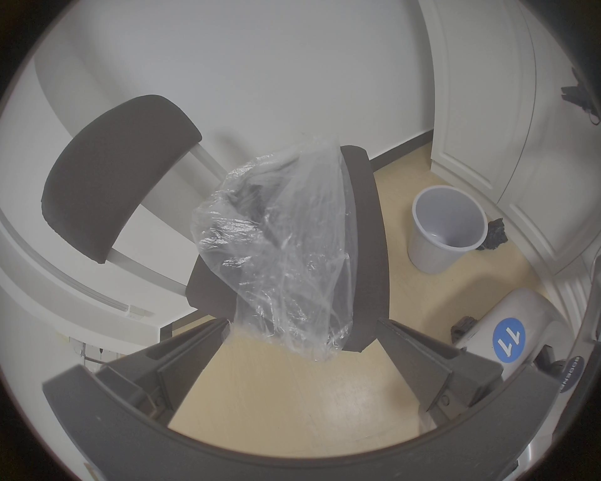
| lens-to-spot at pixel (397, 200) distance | 70.3 centimeters |
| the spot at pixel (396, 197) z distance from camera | 71.5 centimeters |
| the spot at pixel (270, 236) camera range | 20.5 centimeters |
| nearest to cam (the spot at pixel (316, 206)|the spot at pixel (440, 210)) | the spot at pixel (316, 206) |
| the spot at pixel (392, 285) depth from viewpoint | 53.2 centimeters |
